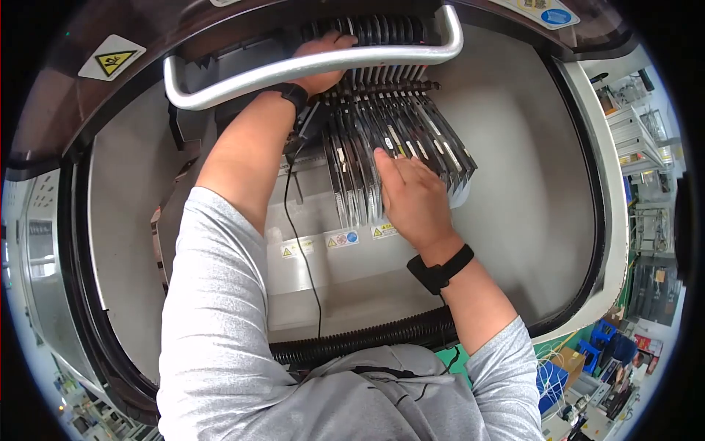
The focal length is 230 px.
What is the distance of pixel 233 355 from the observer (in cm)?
14.5

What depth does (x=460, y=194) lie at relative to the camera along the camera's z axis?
1.296 ft

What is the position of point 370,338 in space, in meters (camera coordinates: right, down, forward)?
(0.050, 0.240, 0.457)

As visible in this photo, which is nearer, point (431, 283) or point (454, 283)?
point (454, 283)

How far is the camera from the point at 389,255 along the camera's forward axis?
23.62 inches

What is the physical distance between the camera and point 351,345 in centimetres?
44.9

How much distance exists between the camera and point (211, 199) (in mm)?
181

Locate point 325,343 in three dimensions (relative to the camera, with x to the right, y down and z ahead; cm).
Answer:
(-5.0, 25.5, 45.7)

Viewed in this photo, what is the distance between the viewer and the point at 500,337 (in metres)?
0.225

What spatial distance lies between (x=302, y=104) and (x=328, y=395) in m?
0.377

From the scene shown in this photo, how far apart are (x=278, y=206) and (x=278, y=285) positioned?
0.239m

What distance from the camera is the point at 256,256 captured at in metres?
0.211

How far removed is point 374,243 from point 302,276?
0.792 feet

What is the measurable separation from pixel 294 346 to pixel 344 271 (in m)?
0.248

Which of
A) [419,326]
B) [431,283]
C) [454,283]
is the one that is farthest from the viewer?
[419,326]

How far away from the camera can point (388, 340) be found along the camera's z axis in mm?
448

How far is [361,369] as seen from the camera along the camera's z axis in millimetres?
339

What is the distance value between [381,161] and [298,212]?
40.4 centimetres

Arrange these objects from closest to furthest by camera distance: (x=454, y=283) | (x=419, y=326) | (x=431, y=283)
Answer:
(x=454, y=283) < (x=431, y=283) < (x=419, y=326)

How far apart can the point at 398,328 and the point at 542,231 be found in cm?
36.7

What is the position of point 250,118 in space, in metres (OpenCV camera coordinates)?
(-0.111, -0.127, 0.220)
